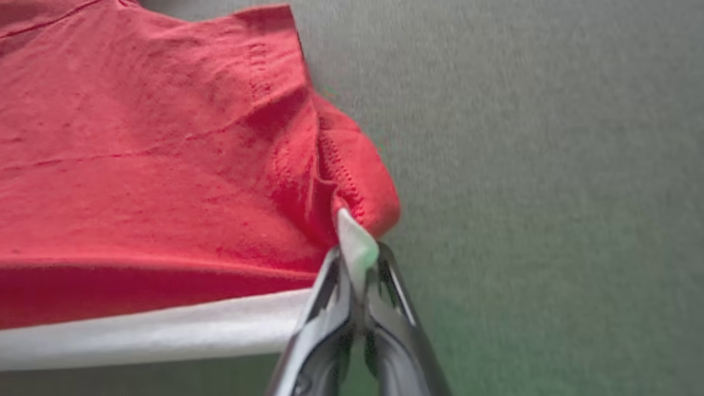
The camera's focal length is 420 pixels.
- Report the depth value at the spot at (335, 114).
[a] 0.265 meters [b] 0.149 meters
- [b] 0.149 meters
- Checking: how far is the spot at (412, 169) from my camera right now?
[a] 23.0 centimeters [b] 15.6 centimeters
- [b] 15.6 centimeters
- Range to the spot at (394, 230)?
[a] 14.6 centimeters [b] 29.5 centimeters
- [a] 14.6 centimeters
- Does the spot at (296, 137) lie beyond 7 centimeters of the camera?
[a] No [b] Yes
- [b] Yes
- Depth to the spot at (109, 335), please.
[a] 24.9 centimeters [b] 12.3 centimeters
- [b] 12.3 centimeters
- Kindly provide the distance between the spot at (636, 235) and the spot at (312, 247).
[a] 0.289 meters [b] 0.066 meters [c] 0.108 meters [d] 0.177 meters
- [c] 0.108 meters
